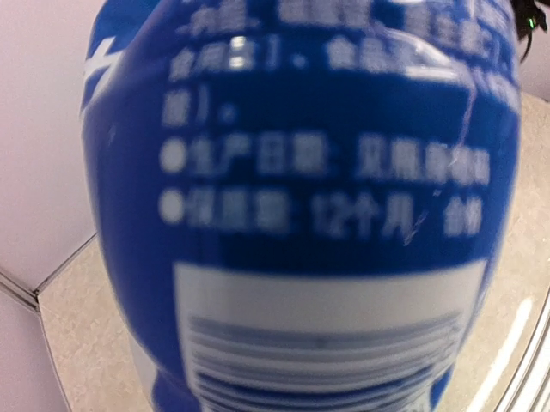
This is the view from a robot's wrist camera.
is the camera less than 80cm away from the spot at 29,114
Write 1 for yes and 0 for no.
1

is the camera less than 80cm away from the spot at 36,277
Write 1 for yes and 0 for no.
1

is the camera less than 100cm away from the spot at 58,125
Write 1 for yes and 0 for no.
1

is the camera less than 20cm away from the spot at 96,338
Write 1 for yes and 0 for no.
0

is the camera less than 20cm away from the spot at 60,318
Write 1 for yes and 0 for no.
0

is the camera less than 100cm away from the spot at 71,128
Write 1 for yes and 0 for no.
1

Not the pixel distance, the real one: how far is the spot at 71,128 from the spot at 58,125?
around 2.9cm

